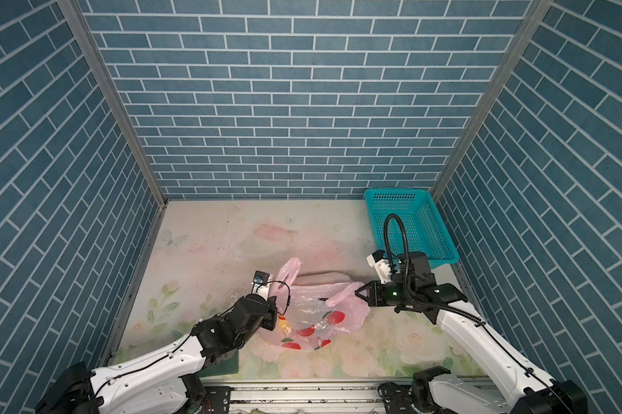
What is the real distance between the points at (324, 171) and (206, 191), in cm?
52.1
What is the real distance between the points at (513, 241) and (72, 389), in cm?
110.4
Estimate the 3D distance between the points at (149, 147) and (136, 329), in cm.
65.2
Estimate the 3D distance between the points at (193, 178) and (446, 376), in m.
1.08
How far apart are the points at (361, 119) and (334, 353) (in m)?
0.77
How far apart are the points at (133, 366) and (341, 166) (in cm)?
94.9
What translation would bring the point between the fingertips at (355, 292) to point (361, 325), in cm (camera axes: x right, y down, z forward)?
0.9, 8.5, -2.9
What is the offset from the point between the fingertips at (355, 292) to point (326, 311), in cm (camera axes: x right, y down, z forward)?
-8.9, 4.1, -4.0
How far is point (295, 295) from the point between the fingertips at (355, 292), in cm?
17.1
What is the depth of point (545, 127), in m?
0.73
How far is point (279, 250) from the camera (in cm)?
107.3
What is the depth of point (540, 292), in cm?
74.4
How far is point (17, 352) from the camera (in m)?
0.59
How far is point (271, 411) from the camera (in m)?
0.74
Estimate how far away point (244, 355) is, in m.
0.83
